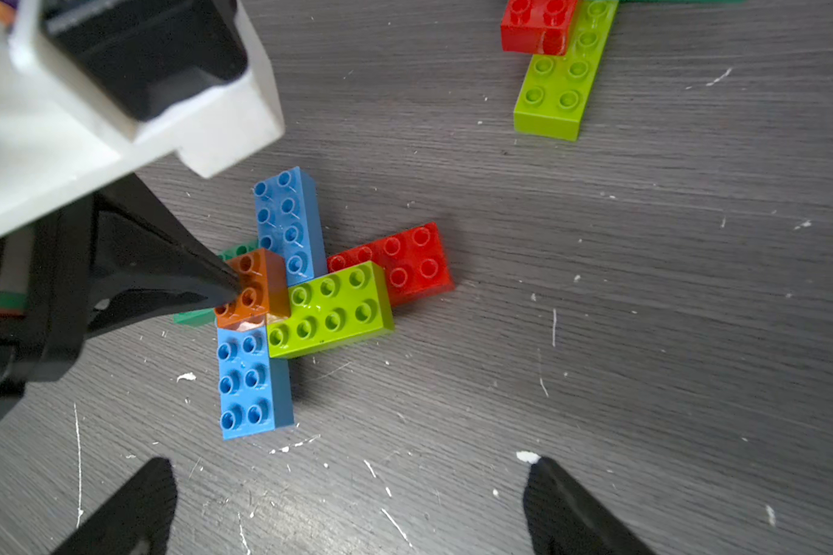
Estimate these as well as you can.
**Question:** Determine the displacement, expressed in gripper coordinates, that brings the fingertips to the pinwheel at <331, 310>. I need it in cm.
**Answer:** 1.3 cm left / 2.5 cm down / 9.6 cm forward

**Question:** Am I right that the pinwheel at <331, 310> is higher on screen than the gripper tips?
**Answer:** yes

